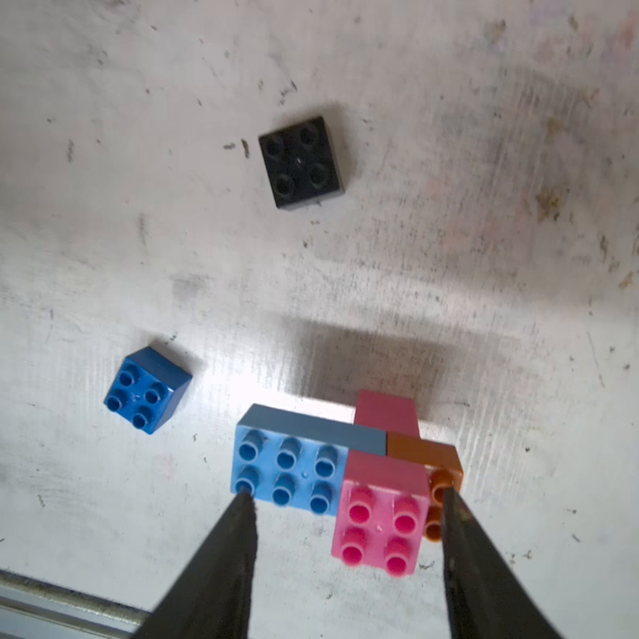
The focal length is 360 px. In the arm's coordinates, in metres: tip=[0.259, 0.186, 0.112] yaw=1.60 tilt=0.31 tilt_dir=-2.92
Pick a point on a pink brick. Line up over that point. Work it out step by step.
Pink brick: pixel (385, 491)
Going straight down, the gripper lands at: (363, 375)
Gap right in the image ≈ 0.010 m
Gap up in the image ≈ -0.012 m
Image right, in the arm's axes = (cos(yaw), sin(yaw)) = (cos(1.60), sin(1.60)) = (-0.029, 1.000)
Image up, in the arm's axes = (-sin(yaw), cos(yaw)) = (-1.000, -0.029)
Move = gap right * image right + gap up * image up = 0.010 * (-0.029, 1.000) + (-0.012) * (-1.000, -0.029) = (0.012, 0.010) m
Goal = tip + move = (0.259, 0.186) + (0.012, 0.010) = (0.271, 0.196) m
Length of the move = sqrt(0.012^2 + 0.010^2) = 0.016 m
Lined up already (within 0.02 m)? 0.016 < 0.02, so yes
